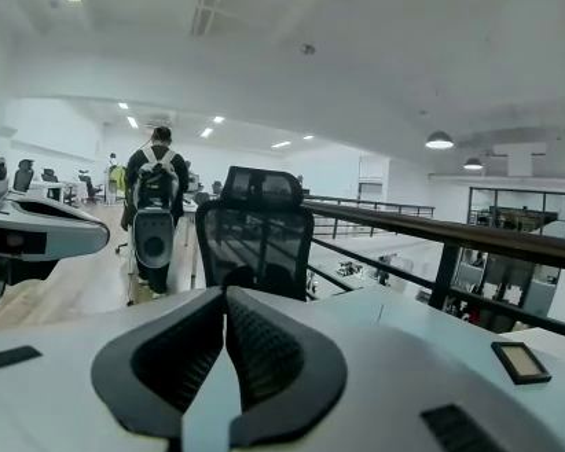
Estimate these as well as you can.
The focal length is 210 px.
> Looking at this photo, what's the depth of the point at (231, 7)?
It's roughly 1.70 m from the lens.
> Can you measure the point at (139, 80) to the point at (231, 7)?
About 1.58 m.
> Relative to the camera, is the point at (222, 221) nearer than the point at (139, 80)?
yes
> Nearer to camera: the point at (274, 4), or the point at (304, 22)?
The point at (274, 4), it seems.
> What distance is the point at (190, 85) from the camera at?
Maybe 2.23 m.
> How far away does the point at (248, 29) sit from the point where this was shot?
Around 2.17 m.
